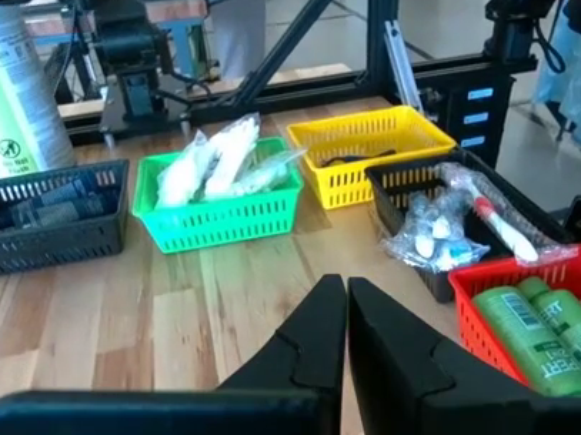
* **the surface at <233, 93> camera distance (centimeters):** 70.0
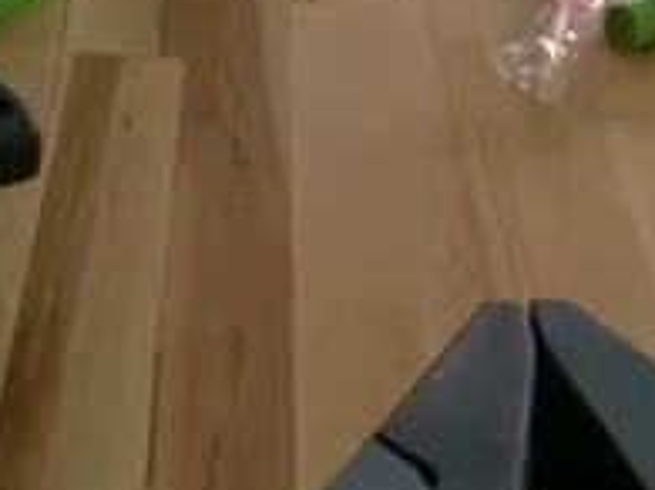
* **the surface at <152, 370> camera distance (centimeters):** 35.2
